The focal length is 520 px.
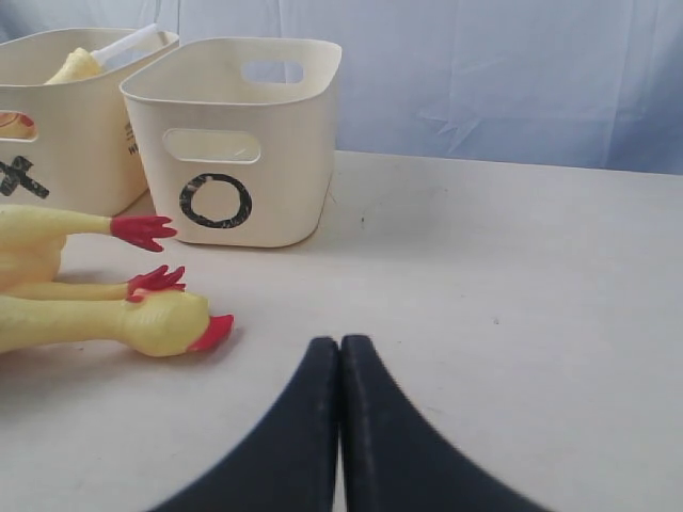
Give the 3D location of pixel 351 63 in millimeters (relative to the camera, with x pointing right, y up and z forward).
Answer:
(16, 245, 756)

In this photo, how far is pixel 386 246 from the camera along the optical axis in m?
0.499

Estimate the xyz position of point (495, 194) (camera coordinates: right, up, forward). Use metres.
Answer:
(0.174, 0.044, 0.592)

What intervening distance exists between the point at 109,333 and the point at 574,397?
0.314 metres

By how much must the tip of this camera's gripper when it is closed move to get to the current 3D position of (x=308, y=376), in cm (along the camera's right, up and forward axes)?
(-0.5, 0.6, -2.4)

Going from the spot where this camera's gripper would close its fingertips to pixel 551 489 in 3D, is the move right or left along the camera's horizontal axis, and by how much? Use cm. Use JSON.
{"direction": "right", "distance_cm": 11.7}

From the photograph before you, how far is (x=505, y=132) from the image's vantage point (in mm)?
760

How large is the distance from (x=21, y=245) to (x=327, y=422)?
37.3cm

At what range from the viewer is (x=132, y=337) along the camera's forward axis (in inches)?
14.24

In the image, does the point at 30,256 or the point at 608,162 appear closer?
the point at 30,256

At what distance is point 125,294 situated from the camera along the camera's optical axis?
37.8cm

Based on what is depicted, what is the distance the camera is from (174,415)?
33.3cm

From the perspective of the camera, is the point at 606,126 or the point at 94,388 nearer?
the point at 94,388

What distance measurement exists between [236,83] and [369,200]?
0.220m

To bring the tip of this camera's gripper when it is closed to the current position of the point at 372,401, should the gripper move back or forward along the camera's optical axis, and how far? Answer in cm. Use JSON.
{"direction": "back", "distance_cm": 3.4}

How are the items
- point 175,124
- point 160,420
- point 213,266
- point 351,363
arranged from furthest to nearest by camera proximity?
point 213,266, point 175,124, point 160,420, point 351,363

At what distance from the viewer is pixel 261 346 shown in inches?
15.17

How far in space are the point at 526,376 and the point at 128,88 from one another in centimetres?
39.7

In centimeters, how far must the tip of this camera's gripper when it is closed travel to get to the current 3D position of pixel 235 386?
25.3

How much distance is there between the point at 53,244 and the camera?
0.397 metres

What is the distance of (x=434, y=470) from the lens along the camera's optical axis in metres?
0.067

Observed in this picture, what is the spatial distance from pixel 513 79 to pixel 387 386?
71.1 centimetres

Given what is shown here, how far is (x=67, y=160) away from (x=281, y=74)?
0.283m

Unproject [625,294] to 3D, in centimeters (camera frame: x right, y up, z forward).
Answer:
(23.5, -5.0, 43.7)

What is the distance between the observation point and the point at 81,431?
0.324 m

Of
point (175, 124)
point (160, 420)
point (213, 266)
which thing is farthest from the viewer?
point (213, 266)

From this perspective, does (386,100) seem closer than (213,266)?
No
